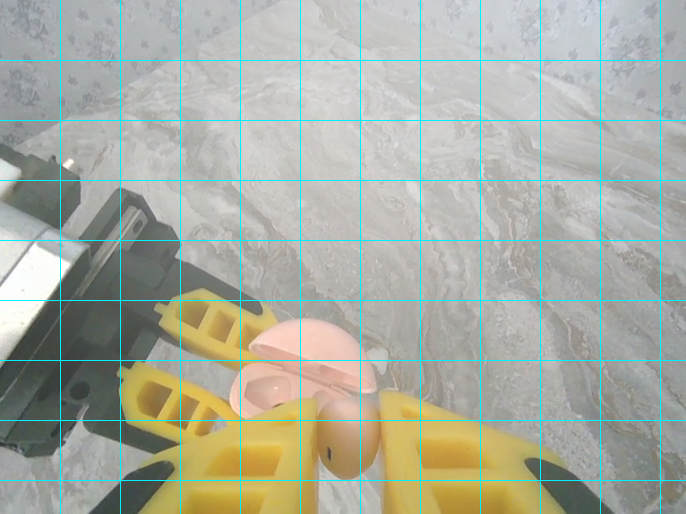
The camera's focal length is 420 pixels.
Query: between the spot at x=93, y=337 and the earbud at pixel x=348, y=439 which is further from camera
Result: The spot at x=93, y=337.
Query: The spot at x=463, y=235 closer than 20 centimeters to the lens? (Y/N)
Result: N
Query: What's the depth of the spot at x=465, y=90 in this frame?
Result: Somewhere near 50.6 centimeters.
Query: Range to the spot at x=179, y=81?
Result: Roughly 57.4 centimeters from the viewpoint.
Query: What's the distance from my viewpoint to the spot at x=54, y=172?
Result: It's 10.5 centimeters away.
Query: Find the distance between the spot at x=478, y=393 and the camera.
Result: It's about 30.1 centimeters away.
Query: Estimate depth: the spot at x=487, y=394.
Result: It's roughly 30.0 centimeters from the lens.
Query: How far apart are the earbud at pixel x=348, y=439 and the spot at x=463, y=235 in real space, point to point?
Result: About 32.3 centimeters apart.
